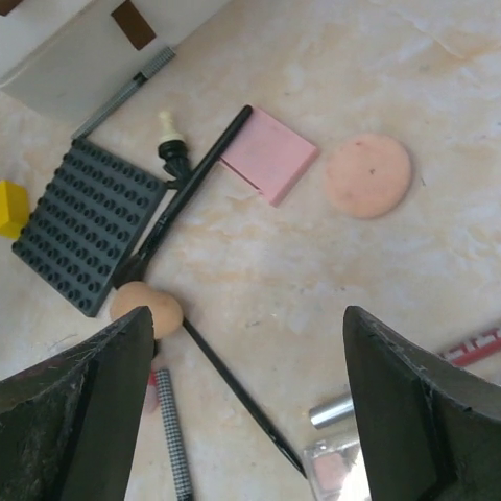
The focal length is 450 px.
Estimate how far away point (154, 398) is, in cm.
33.0
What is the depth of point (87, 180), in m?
0.409
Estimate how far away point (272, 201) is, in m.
0.320
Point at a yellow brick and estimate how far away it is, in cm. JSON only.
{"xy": [9, 198], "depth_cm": 43.2}
